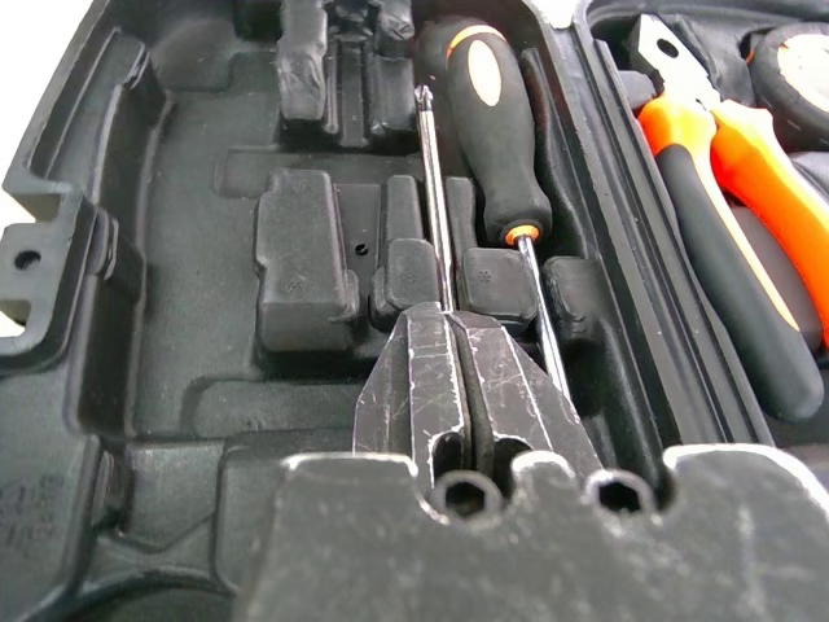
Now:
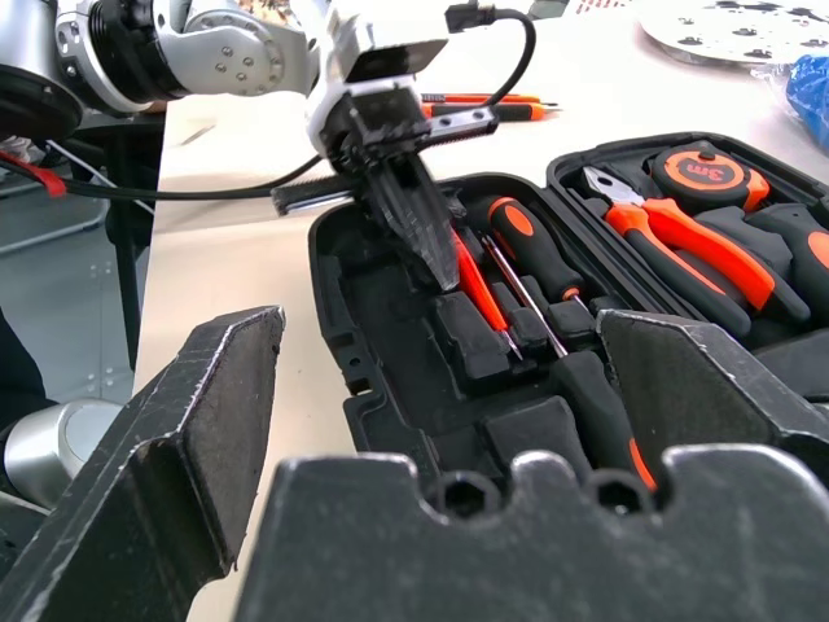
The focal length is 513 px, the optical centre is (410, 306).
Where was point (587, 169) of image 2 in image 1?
[647, 18]
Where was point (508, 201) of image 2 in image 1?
[485, 33]
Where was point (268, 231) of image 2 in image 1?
out of view
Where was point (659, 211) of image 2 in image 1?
[738, 128]
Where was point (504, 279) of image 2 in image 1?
[420, 173]
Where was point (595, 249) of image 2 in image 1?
[595, 164]
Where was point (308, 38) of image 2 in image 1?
out of view
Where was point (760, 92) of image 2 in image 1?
out of view
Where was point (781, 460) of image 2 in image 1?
on the gripper
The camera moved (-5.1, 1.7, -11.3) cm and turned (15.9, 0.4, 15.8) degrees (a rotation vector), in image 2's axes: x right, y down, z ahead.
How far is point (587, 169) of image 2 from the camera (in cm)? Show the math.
Match in image 1: (647, 18)
Lens distortion: small
Corrected for the turn = (647, 18) rotated by (-15.9, -0.4, -15.8) degrees = (557, 138)
Shift in y = 138 - 169 = -31 px
Pixels from centre = 138 - 306 = -168 px
Depth = (focal length * move down - pixels from centre * move ahead) / shift = (513 * 1.7 - (-168) * (-11.3)) / (-31) = (872.1 - 1898.4) / (-31) = -1026.3 / (-31) = 33.1 cm
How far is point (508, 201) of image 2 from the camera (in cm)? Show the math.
Match in image 1: (485, 33)
Lens distortion: small
Corrected for the turn = (485, 33) rotated by (-15.9, -0.4, -15.8) degrees = (423, 186)
Shift in x = 423 - 508 = -85 px
Pixels from centre = 423 - 410 = 13 px
Depth = (focal length * move right - pixels from centre * move ahead) / shift = (513 * (-5.1) - 13 * (-11.3)) / (-85) = (-2616.3 - (-146.9)) / (-85) = -2469.4 / (-85) = 29.1 cm
